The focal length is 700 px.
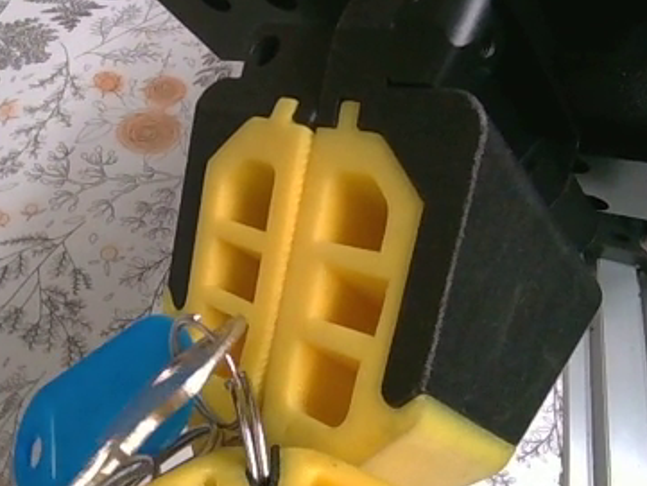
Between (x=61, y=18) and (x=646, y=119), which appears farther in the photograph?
(x=61, y=18)

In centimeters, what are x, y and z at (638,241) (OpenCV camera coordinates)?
(17.7, -0.1, 41.4)

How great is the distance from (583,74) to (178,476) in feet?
0.26

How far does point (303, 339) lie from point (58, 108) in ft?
1.25

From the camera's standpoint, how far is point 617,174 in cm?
12.0

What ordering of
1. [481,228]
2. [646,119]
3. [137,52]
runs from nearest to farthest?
1. [481,228]
2. [646,119]
3. [137,52]

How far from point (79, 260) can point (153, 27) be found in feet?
0.70

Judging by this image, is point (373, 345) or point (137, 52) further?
point (137, 52)

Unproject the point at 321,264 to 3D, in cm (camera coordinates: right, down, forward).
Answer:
(0.0, 0.3, 9.6)

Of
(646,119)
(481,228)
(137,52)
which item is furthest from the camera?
(137,52)

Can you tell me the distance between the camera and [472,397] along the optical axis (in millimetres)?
95

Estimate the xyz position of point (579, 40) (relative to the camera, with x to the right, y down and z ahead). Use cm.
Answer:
(3.7, -2.9, 10.3)

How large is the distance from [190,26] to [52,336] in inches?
9.35

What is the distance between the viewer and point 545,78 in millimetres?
102

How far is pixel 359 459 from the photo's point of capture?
0.09 metres

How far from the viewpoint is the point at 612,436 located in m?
0.34

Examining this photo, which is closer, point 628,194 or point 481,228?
point 481,228

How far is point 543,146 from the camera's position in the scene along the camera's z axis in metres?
0.11

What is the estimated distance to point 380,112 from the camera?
0.09 metres

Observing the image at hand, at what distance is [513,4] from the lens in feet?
0.30

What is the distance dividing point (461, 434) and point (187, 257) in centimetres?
5.0

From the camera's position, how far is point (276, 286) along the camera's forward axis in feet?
0.33

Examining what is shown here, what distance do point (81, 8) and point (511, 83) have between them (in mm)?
469
